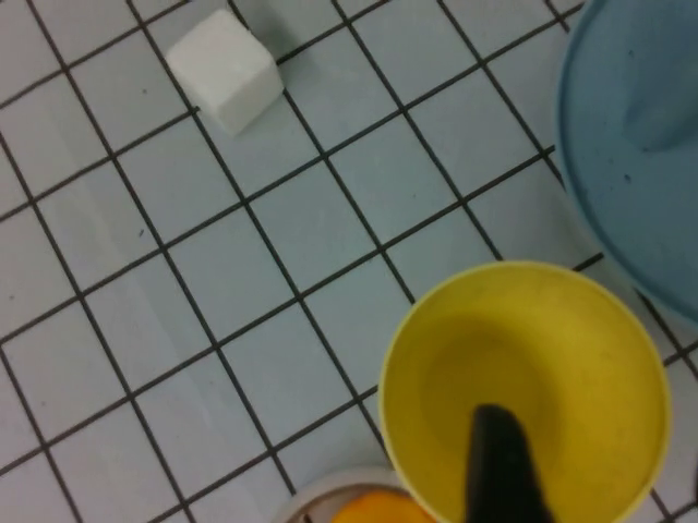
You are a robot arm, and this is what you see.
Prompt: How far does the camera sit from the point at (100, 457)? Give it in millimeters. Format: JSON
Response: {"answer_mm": 241}

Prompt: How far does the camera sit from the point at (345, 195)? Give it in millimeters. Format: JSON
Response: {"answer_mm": 255}

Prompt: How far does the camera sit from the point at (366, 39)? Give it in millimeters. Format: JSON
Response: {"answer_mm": 266}

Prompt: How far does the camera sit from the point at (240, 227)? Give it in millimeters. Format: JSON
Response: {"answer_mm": 254}

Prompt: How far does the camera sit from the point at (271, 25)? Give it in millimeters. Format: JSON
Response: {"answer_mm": 273}

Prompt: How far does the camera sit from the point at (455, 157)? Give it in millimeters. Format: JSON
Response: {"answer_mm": 254}

